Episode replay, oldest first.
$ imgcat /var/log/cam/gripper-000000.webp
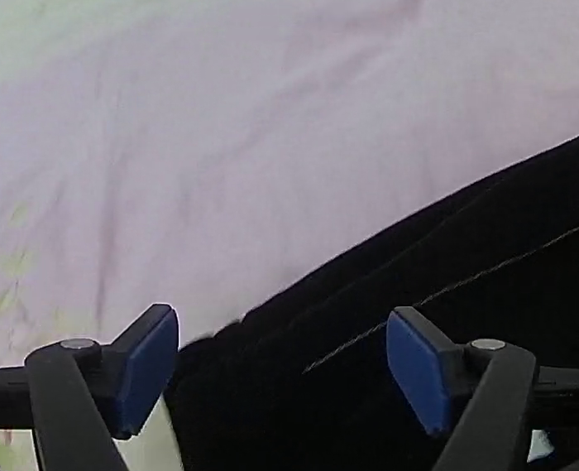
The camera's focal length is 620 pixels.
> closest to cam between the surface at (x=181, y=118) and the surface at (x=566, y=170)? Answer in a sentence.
I'd say the surface at (x=566, y=170).
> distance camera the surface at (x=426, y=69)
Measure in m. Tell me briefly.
Roughly 0.36 meters from the viewpoint.
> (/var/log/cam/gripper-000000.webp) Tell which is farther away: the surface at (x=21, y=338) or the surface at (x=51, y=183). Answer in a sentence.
The surface at (x=51, y=183) sits farther back.
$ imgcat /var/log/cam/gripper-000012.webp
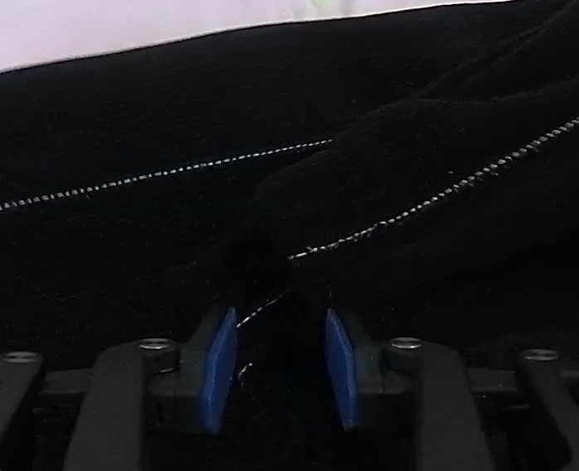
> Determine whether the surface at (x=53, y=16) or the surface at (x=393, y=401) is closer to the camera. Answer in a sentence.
The surface at (x=393, y=401) is in front.
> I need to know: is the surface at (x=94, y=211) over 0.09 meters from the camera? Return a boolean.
true
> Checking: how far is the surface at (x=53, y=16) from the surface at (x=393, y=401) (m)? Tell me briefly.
Straight line: 0.22 meters.
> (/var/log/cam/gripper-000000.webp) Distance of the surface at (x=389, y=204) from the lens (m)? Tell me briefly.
Somewhere near 0.32 meters.
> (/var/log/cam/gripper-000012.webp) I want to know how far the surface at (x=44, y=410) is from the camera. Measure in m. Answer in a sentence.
It's about 0.09 meters away.
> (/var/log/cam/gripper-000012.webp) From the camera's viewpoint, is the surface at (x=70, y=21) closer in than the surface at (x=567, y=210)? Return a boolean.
false
